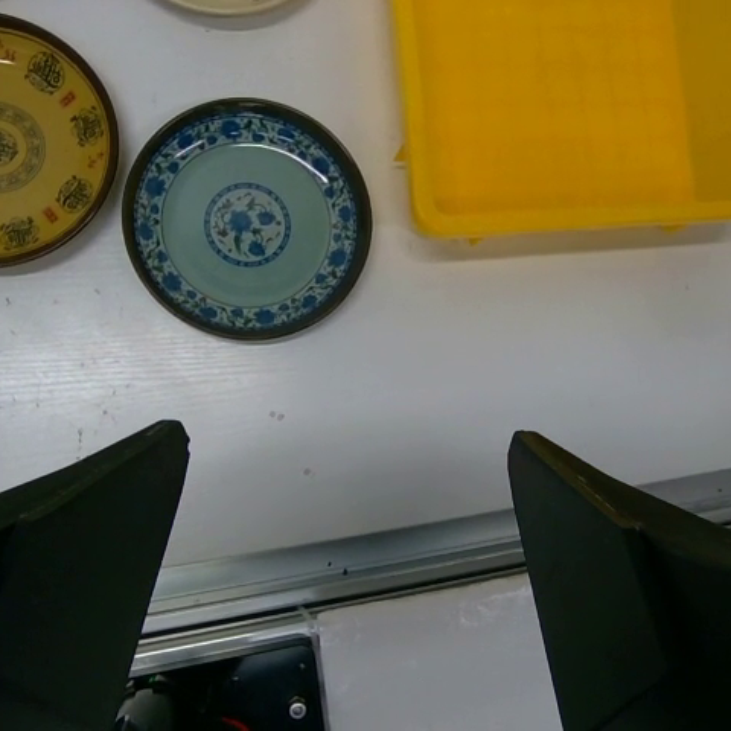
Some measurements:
Compared with the jaws, the brown-gold plate at (x=0, y=125) is off to the left.
To grasp the blue-patterned plate at (x=248, y=212), the jaws have to slide left.
In the pointing direction, the distance still to close between the jaws and the blue-patterned plate at (x=248, y=212) is 9 inches.
Along the camera's viewing axis, the brown-gold plate at (x=0, y=125) is 14 inches out.
